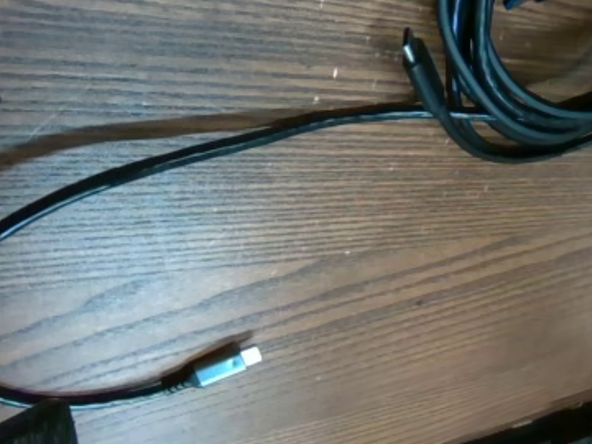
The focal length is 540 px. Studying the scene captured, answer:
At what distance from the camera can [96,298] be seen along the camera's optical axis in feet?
0.642

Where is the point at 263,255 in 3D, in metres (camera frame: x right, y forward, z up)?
(-0.012, 0.211, -0.013)

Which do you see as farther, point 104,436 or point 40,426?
point 104,436

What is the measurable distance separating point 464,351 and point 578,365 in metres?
0.140

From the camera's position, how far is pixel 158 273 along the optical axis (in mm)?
199

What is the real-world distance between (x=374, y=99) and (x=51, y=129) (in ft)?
0.332

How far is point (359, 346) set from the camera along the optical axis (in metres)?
0.269

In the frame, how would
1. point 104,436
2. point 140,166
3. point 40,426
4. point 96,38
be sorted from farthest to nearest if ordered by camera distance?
point 104,436 → point 140,166 → point 96,38 → point 40,426

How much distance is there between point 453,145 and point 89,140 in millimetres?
132

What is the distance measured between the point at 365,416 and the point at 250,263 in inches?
6.14

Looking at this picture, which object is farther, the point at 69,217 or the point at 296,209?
the point at 296,209

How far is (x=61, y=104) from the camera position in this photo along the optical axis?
0.504 feet

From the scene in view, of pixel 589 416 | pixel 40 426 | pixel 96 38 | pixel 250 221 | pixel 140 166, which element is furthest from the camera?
pixel 589 416

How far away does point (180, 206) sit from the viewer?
0.185 m

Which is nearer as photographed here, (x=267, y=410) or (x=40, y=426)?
(x=40, y=426)

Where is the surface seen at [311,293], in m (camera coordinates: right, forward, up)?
(0.007, 0.233, -0.031)

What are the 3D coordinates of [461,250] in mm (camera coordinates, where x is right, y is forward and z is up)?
(80, 253, -14)

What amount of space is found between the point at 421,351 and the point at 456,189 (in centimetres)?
10.9

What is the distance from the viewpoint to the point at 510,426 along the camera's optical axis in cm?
40.8

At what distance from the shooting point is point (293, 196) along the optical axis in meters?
0.199

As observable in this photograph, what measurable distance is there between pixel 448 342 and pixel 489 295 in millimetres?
38

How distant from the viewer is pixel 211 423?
10.41 inches

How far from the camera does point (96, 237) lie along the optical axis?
0.595ft
